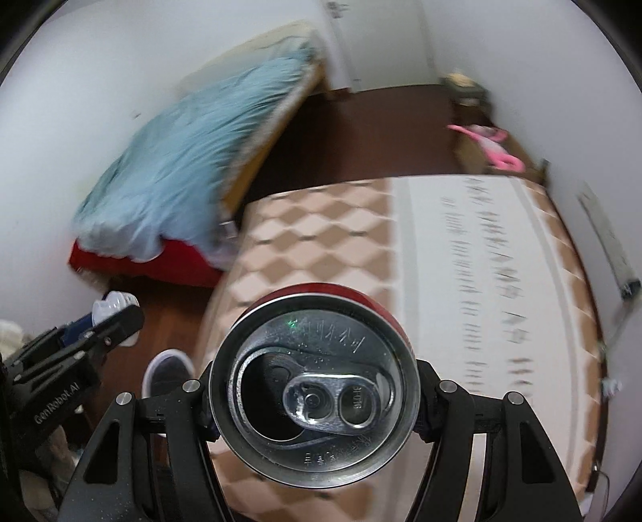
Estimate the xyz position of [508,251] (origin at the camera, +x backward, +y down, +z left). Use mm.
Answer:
(-273, -30, -265)

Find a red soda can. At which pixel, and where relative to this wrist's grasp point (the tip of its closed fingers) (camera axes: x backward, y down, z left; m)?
(315, 386), offset (0.056, 0.000, 0.002)

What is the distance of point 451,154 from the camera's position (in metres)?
1.067

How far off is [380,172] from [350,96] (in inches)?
57.20

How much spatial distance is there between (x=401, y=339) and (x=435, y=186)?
0.391m

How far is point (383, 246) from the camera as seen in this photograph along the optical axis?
34.8 centimetres

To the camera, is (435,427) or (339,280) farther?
(339,280)

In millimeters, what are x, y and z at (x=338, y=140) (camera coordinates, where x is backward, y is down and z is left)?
(-1438, -850, -125)

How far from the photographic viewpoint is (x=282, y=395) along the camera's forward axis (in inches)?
3.01

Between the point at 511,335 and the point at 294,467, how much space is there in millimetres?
279

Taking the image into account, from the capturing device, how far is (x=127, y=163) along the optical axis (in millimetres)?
1291

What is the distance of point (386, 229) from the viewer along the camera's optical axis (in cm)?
36.3

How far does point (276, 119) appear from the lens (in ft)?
2.920

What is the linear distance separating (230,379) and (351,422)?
45mm

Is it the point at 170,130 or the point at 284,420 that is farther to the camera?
the point at 170,130

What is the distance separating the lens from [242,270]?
1.358ft

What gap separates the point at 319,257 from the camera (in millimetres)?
375

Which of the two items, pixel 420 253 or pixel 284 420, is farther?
pixel 420 253
